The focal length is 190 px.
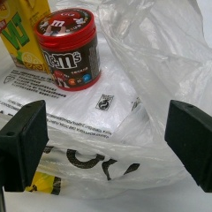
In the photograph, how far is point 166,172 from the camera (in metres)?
0.12

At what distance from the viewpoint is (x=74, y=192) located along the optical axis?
153 millimetres

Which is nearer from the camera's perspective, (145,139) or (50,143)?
(50,143)

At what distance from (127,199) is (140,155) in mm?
45

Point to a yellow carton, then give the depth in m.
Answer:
[21, 30], 0.217 m

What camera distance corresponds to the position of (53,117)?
21.0 cm

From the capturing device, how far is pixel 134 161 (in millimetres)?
131

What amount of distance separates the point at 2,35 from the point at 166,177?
0.812 feet

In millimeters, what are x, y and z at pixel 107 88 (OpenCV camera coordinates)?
(1, -20, 229)

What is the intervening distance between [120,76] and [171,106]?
0.15 meters

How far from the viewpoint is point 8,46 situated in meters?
0.25

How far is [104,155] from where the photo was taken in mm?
136

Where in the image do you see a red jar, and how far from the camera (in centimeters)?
[69, 49], 18.9 centimeters

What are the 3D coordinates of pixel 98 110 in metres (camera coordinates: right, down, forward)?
(-0.009, 0.005, 0.209)

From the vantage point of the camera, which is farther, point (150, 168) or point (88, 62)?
point (88, 62)

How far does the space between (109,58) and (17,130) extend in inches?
8.32

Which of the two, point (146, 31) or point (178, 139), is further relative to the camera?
point (146, 31)

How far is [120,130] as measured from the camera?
0.19 metres

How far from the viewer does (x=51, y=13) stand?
8.22 inches
